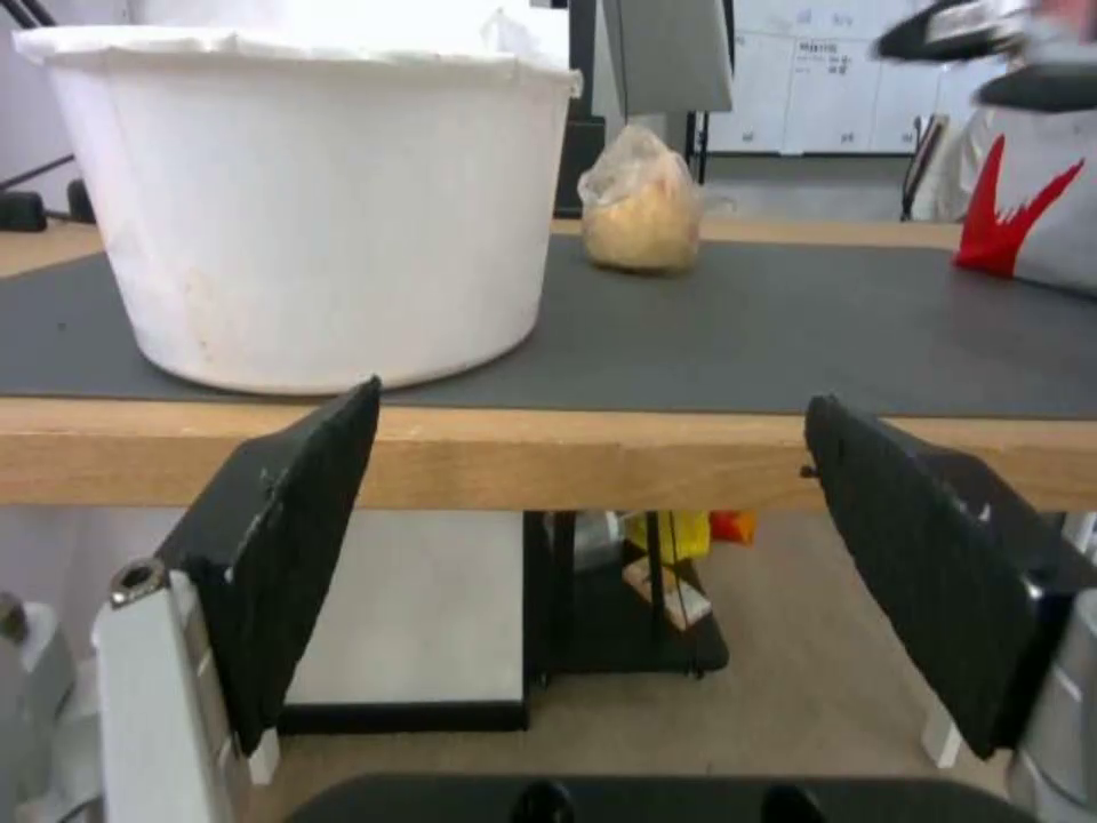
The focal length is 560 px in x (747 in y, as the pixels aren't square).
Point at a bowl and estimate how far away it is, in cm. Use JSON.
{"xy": [310, 205], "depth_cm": 18.3}
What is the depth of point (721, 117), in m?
2.714
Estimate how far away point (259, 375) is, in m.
0.204
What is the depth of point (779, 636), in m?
1.323
